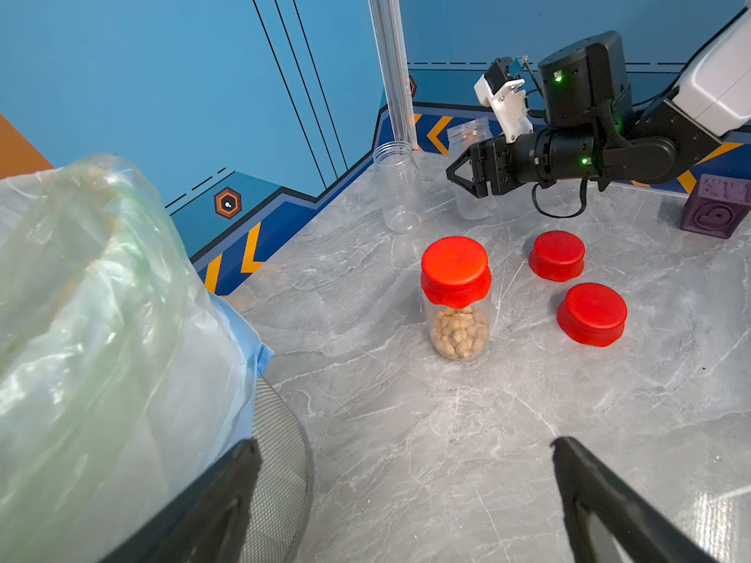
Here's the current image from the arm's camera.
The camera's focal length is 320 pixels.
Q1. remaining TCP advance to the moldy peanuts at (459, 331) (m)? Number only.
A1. 0.216

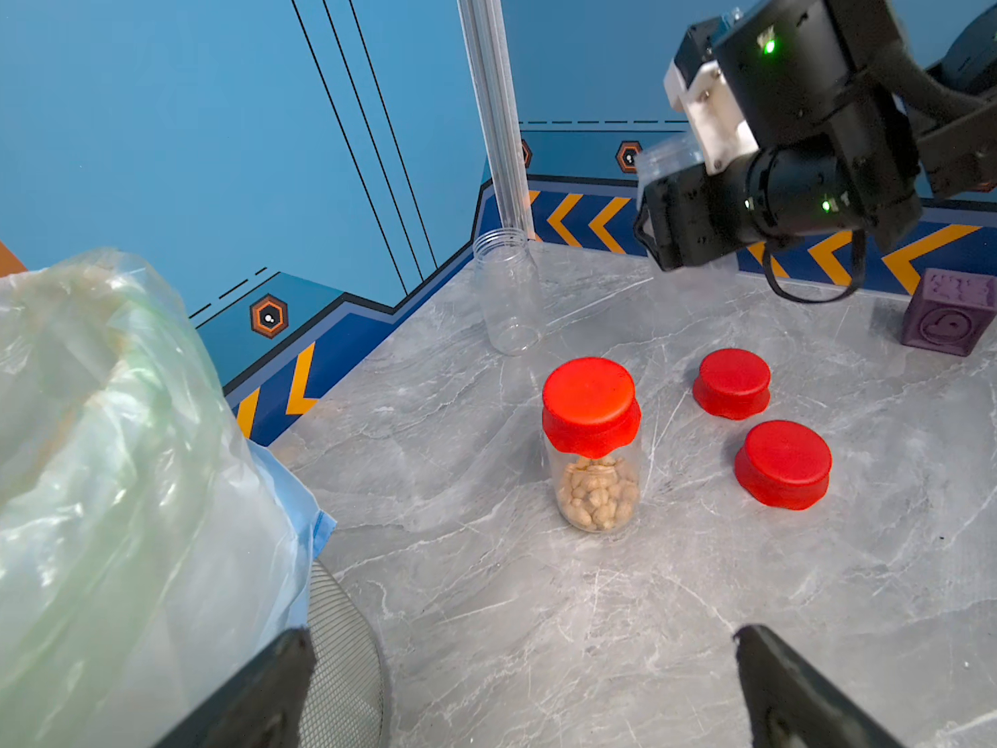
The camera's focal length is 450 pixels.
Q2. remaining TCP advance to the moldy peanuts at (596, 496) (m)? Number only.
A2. 0.217

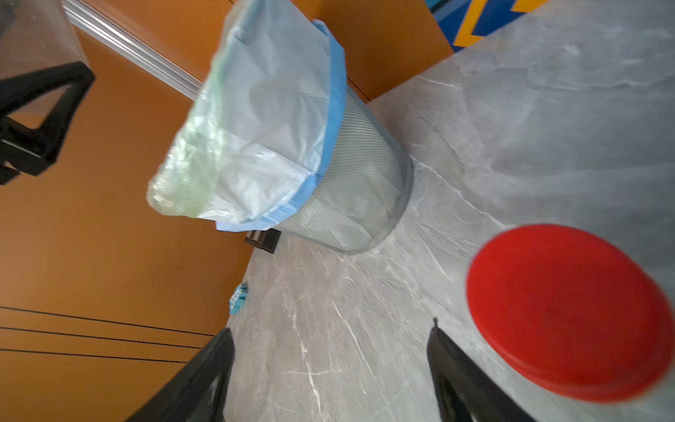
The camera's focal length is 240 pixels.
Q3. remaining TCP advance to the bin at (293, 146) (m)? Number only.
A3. 0.166

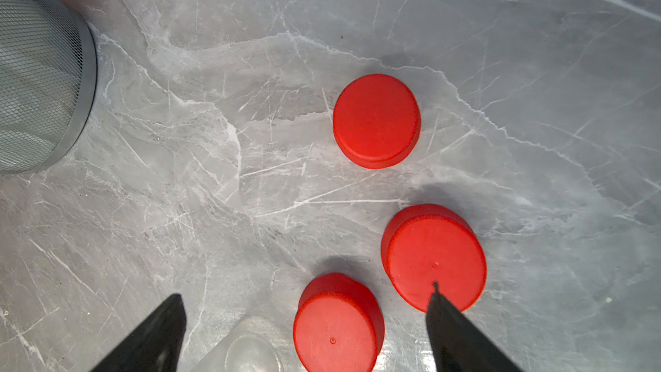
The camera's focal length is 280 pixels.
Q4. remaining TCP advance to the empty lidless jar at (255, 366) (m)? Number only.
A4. 0.083

